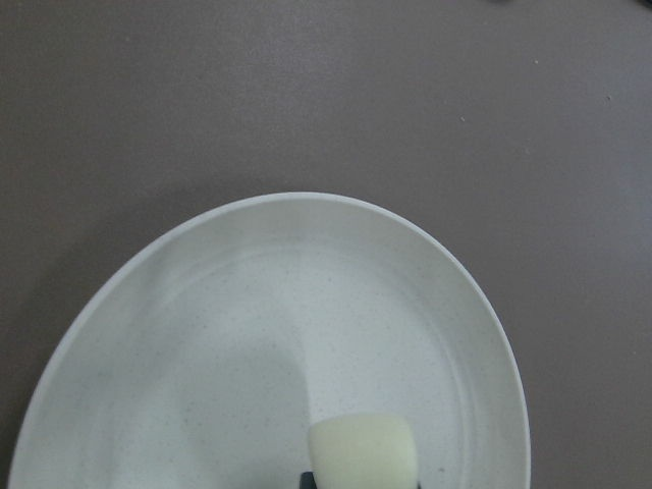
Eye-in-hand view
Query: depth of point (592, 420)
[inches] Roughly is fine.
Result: 11
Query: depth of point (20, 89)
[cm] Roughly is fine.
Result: 17
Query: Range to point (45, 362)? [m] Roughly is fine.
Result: 0.16
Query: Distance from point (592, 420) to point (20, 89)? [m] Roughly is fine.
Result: 0.33
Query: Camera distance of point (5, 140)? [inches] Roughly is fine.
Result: 6
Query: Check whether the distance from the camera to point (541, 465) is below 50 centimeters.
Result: yes
